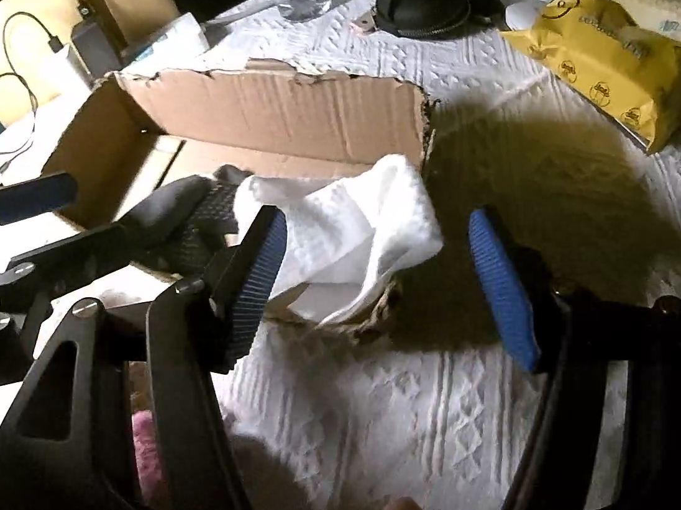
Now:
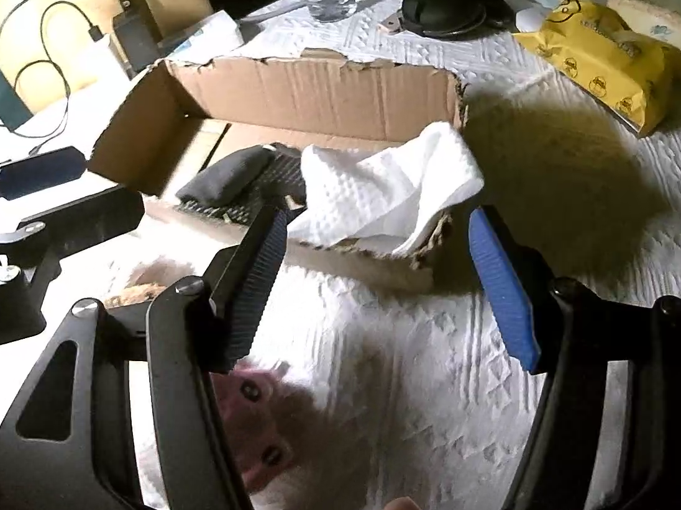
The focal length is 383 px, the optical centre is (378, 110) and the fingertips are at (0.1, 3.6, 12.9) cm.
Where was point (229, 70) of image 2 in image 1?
[176, 84]
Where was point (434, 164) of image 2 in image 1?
[390, 203]
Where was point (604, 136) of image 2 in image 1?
[608, 153]
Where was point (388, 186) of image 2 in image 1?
[337, 228]
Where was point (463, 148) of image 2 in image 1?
[420, 193]
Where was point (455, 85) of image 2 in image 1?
[422, 101]
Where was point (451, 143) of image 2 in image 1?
[407, 182]
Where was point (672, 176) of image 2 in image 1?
out of view
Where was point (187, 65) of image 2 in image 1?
[136, 78]
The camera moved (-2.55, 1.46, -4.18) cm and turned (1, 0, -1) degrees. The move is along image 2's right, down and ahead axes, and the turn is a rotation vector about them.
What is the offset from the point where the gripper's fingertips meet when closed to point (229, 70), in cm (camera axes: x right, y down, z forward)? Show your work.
In image 1: (176, 84)
Lens distortion: too large to triangulate
Depth ≈ 29.0 cm
Right of the camera ≈ -11.9 cm
Down from the camera ≈ -3.2 cm
Offset = (right, down, depth) − fingertips = (-11.9, -3.2, 29.0) − (0.1, 3.6, 12.9) = (-12.0, -6.8, 16.1) cm
Would closing now pinch that exact spot? no
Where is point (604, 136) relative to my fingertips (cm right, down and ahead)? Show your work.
In image 1: (608, 153)
Lens distortion: too large to triangulate
Depth ≈ 26.5 cm
Right of the camera ≈ 18.0 cm
Down from the camera ≈ 2.1 cm
Offset = (right, down, depth) − fingertips = (18.0, 2.1, 26.5) − (0.1, 3.6, 12.9) = (17.9, -1.5, 13.6) cm
Would closing now pinch that exact spot? no
